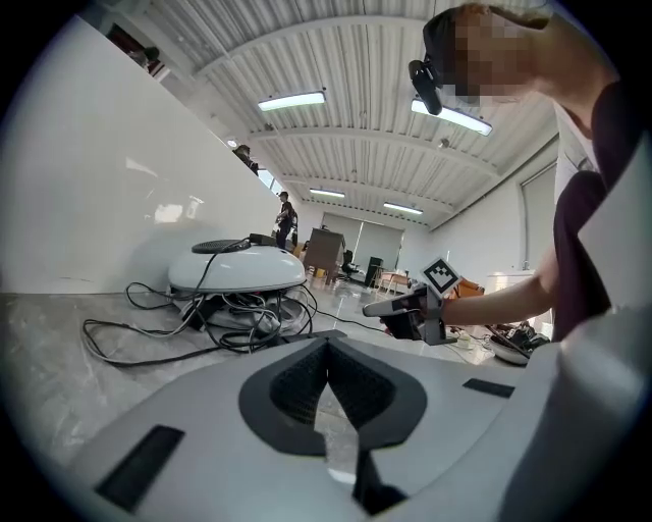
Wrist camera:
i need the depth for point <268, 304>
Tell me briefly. The depth of point <268, 304> is 41.5 cm.
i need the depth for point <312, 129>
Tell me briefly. The depth of point <312, 129> is 252.6 cm.
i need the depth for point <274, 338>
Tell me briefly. The depth of point <274, 338> is 35.4 cm.
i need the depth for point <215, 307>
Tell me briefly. The depth of point <215, 307> is 31.8 cm.
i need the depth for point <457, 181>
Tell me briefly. The depth of point <457, 181> is 264.4 cm.
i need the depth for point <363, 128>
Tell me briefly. The depth of point <363, 128> is 229.2 cm.
